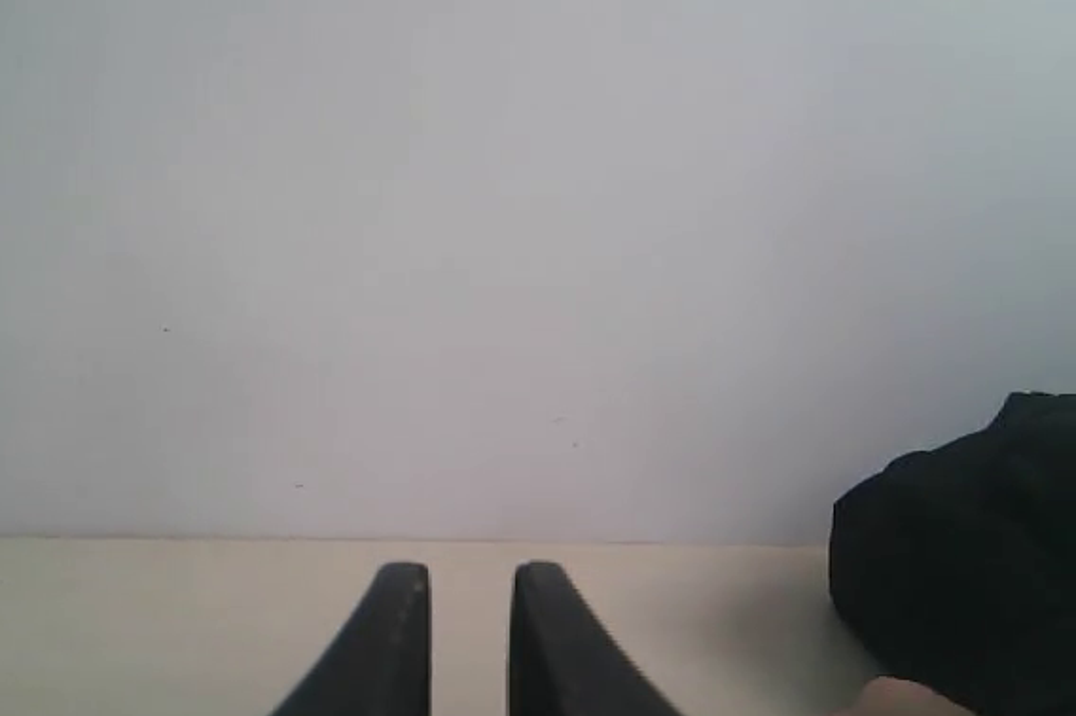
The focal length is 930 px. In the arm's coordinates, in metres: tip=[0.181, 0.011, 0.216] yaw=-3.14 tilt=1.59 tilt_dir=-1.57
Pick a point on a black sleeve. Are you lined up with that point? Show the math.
Black sleeve: pixel (972, 542)
Going straight down, the gripper lands: below the image
Error right in the image ≈ 0.247 m
Error up in the image ≈ 0.297 m
Image right, in the arm's axes = (cos(yaw), sin(yaw)) = (cos(-3.14), sin(-3.14)) = (-1.000, -0.002)
Image up, in the arm's axes = (-sin(yaw), cos(yaw)) = (0.002, -1.000)
Move = error right × image right + error up × image up = 0.247 × (-1.000, -0.002) + 0.297 × (0.002, -1.000) = (-0.246, -0.297) m
New position = tip + move = (0.181, 0.011) + (-0.246, -0.297) = (-0.065, -0.286) m
Distance to move = √((-0.246)² + (-0.297)²) = 0.386 m
Lined up (within 0.02 m)? 0.386 ≥ 0.02, so no
